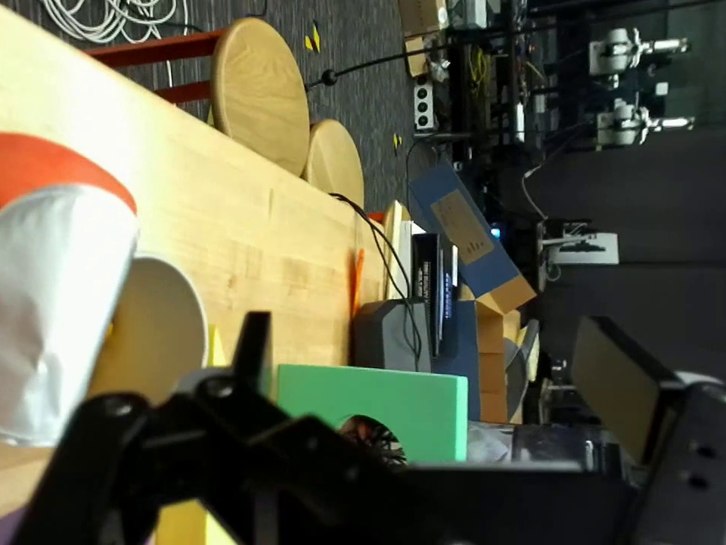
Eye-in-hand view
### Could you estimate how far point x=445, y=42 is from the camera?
412 cm.

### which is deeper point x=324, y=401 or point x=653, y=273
Point x=653, y=273.

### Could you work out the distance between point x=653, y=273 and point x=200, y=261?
446 cm.

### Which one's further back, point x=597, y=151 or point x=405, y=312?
Point x=597, y=151.

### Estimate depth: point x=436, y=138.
432 cm.

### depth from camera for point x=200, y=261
38 cm.

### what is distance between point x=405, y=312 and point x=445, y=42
392 cm.

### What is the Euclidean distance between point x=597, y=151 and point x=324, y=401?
424 cm.

